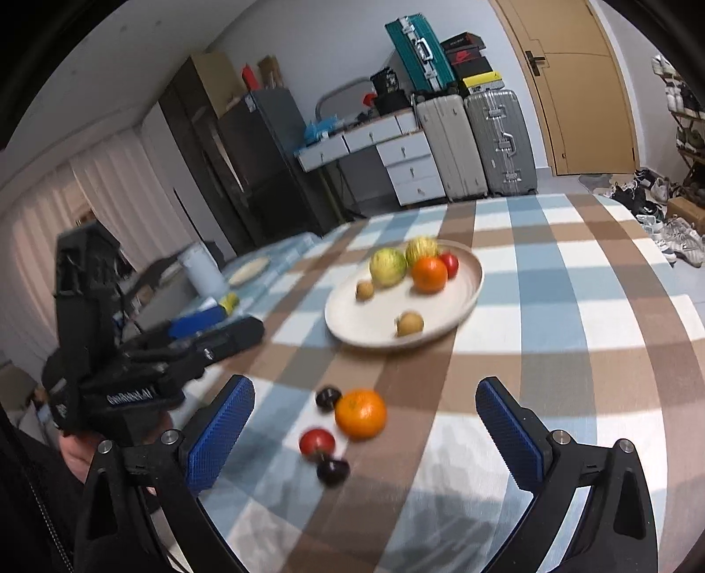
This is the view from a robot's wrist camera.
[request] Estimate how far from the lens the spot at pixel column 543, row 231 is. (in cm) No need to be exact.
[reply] 41 centimetres
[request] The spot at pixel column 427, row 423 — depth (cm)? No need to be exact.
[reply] 24 centimetres
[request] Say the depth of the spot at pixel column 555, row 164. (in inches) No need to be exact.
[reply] 85 inches
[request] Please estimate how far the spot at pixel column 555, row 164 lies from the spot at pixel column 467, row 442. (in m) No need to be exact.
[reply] 3.29 metres
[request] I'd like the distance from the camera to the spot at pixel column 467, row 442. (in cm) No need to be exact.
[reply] 21 centimetres
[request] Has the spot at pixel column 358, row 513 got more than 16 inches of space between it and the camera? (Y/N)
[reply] N
